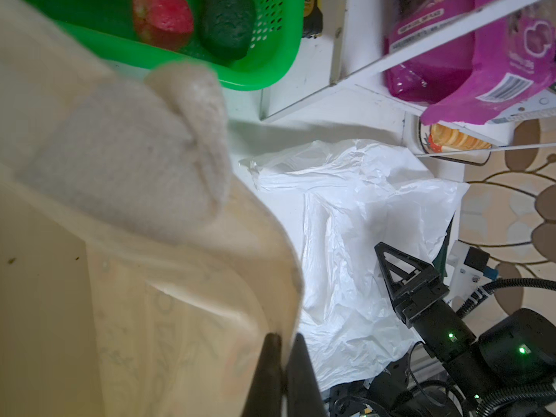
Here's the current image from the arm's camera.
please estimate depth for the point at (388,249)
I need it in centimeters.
38.1
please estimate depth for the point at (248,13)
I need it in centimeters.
25.8
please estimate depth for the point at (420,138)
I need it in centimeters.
46.3
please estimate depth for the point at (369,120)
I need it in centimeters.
42.0
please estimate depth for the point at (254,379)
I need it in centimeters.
7.2
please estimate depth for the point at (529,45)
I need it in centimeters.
18.3
